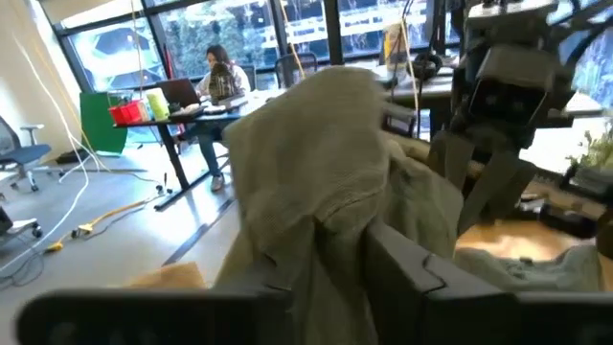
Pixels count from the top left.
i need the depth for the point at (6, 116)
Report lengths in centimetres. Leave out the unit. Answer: 368.0
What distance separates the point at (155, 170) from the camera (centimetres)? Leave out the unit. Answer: 347.8
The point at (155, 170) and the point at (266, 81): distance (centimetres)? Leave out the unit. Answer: 159.4
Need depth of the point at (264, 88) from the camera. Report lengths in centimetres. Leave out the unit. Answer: 347.3
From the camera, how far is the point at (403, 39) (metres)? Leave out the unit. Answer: 1.271
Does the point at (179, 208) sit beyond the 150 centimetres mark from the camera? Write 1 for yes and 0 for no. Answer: 1
